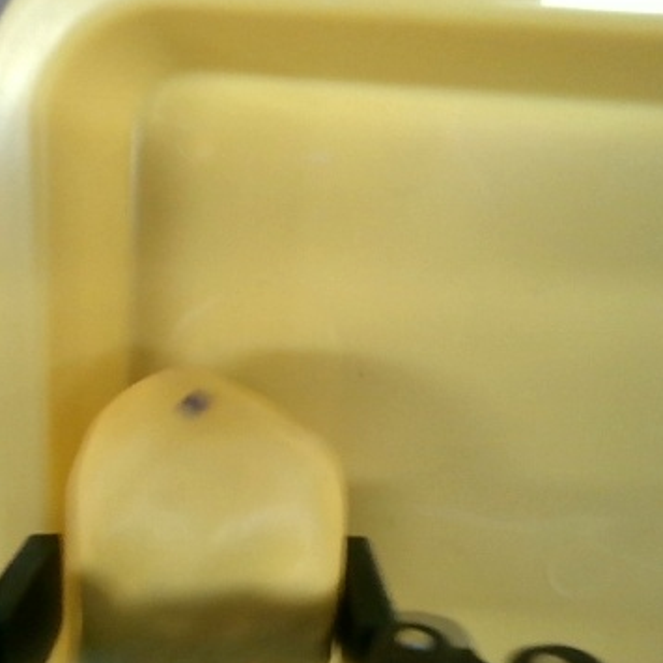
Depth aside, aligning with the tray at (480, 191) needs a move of 6.2 cm to the right and 9.2 cm up.
